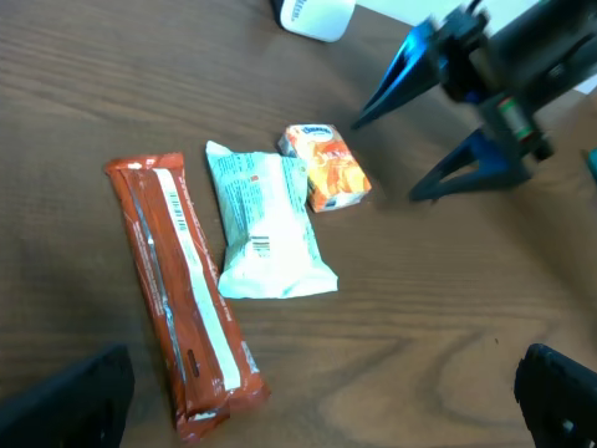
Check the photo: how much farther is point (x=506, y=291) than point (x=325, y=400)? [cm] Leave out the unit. 13
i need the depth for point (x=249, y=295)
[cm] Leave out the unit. 25
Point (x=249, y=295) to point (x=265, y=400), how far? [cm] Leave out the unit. 6
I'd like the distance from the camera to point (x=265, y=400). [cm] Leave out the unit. 23
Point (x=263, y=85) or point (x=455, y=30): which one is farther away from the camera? point (x=263, y=85)
